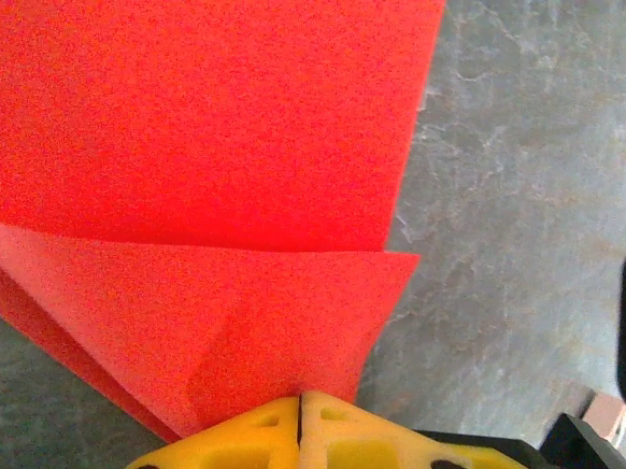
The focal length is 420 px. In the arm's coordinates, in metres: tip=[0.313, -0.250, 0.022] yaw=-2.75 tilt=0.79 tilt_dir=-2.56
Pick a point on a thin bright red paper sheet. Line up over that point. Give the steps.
Thin bright red paper sheet: at (154, 144)
Spot straight below the gripper: (279, 397)
Offset right in the image ≈ -0.024 m
Offset up in the image ≈ 0.059 m
Image right, in the arm's axes = (cos(yaw), sin(yaw)) = (cos(-2.75), sin(-2.75)) = (-0.924, -0.382)
Image up, in the arm's axes = (-sin(yaw), cos(yaw)) = (0.382, -0.924)
Move = offset right × image right + offset up × image up = -0.024 × (-0.924, -0.382) + 0.059 × (0.382, -0.924) = (0.045, -0.045) m
Target = tip + move = (0.313, -0.250) + (0.045, -0.045) = (0.358, -0.295) m
Distance to move = √(0.045² + (-0.045)²) = 0.064 m
Lined up to begin with (within 0.02 m)? 0.064 ≥ 0.02, so no
